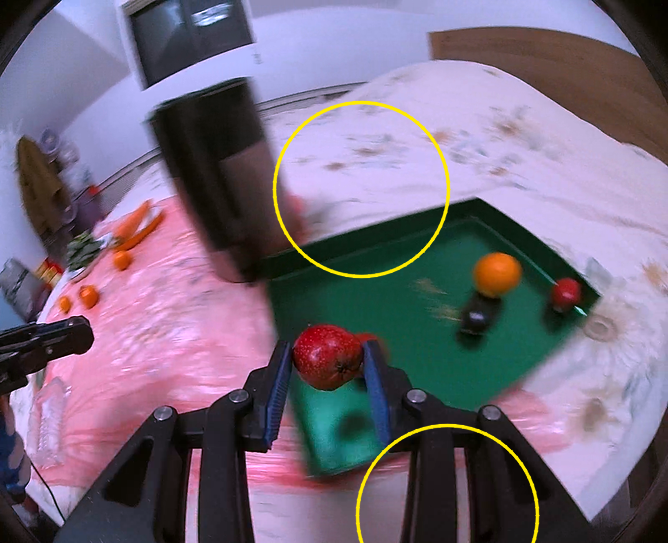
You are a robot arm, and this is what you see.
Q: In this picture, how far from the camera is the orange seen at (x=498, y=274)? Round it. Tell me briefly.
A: Maybe 7 in.
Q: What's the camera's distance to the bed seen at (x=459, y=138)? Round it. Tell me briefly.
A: The bed seen at (x=459, y=138) sits about 19 in away.
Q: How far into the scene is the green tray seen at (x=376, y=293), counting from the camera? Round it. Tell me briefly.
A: Its depth is about 10 in.
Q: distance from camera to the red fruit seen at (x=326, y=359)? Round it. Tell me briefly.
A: I'd estimate 4 in.
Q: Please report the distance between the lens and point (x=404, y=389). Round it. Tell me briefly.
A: It's about 3 in away.
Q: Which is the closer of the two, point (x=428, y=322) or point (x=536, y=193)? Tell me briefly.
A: Point (x=428, y=322) is nearer the lens.
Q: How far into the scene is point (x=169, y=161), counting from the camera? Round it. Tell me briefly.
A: 6 in from the camera.
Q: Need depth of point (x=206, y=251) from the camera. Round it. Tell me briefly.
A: Somewhere near 12 in.
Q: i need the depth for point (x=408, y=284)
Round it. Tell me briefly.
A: Estimated at 10 in.
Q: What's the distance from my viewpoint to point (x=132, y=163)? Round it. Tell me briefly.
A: I'd say 60 in.
